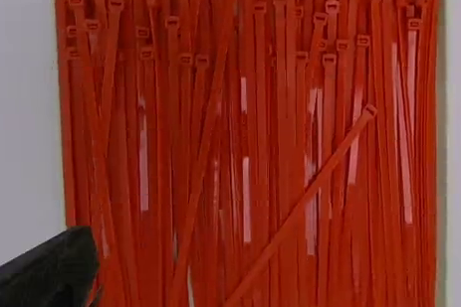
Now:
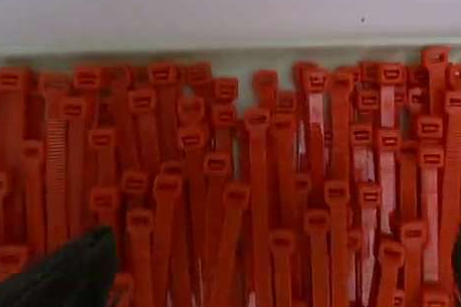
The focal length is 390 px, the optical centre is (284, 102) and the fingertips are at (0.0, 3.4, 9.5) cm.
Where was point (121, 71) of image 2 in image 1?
out of view
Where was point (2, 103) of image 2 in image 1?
out of view
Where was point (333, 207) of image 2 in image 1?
out of view
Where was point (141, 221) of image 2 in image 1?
out of view
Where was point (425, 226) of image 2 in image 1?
[339, 3]
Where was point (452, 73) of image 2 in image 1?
out of view
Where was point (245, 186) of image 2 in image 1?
out of view
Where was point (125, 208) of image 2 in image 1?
out of view
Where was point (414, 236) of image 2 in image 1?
[332, 8]
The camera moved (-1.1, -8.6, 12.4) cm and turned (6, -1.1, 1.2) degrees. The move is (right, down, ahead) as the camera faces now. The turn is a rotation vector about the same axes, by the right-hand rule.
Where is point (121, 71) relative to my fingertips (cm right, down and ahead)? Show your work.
In image 1: out of view, so can't triangulate
Estimated depth ≈ 14.1 cm
Right of the camera = (x - centre x) * depth / focal length = (121 - 284) * 14.1 / 390 = -5.9 cm
Down from the camera = (y - centre y) * depth / focal length = (71 - 102) * 14.1 / 390 = -1.1 cm
From the fingertips = (right, down, depth) - fingertips = (-5.9, -1.1, 14.1) - (0.0, 3.4, 9.5) = (-5.9, -4.5, 4.6) cm
Would closing now pinch that exact spot? no
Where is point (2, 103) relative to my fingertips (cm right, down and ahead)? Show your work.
In image 1: out of view, so can't triangulate
Estimated depth ≈ 13.5 cm
Right of the camera ≈ -9.9 cm
Down from the camera ≈ 0.1 cm
From the fingertips = (right, down, depth) - fingertips = (-9.9, 0.1, 13.5) - (0.0, 3.4, 9.5) = (-9.9, -3.3, 4.0) cm
Would closing now pinch that exact spot? no
